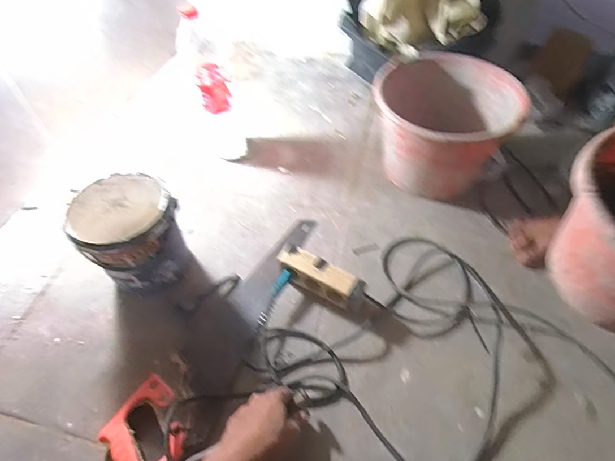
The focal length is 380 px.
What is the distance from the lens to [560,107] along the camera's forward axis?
95.8cm

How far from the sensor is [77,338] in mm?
632

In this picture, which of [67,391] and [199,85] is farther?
[199,85]

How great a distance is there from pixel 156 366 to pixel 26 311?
0.938ft

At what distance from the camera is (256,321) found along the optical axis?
637mm

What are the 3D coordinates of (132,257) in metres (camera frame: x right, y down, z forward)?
(-0.268, 0.041, 0.580)

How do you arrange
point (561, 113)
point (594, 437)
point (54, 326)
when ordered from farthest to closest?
point (561, 113)
point (54, 326)
point (594, 437)

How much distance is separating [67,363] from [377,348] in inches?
19.60

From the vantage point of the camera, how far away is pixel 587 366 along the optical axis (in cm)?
59.6

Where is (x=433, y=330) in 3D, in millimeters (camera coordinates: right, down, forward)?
(212, 168, 638)

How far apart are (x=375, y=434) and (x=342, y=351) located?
0.406ft

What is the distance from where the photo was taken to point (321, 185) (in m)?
0.845

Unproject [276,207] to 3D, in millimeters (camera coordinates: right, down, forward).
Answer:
(-66, -49, 789)

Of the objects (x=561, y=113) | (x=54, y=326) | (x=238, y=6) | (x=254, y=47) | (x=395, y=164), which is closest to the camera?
(x=54, y=326)

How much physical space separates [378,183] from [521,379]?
45.2 cm

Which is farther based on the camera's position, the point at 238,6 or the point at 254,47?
the point at 238,6

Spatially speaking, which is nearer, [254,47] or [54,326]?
[54,326]

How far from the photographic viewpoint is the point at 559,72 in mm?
948

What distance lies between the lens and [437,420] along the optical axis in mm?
548

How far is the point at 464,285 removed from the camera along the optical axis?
676 millimetres

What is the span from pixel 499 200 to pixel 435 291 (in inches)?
10.84

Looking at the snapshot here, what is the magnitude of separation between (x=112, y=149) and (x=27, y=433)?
780 mm

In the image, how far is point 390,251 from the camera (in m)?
0.730
